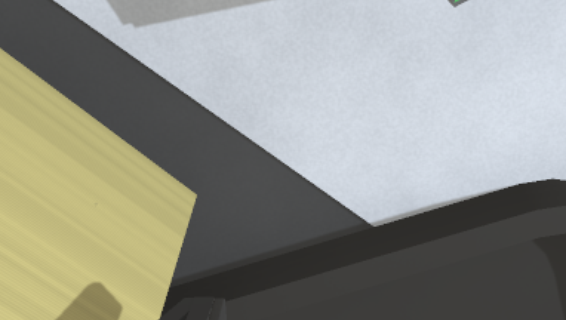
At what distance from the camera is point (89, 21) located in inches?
5.65

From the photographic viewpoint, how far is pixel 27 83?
0.143 meters

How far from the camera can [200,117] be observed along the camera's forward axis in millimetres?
152

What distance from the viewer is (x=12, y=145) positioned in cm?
12.5

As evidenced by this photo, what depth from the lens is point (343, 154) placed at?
15.4 cm

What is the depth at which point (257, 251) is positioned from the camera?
16.5 cm
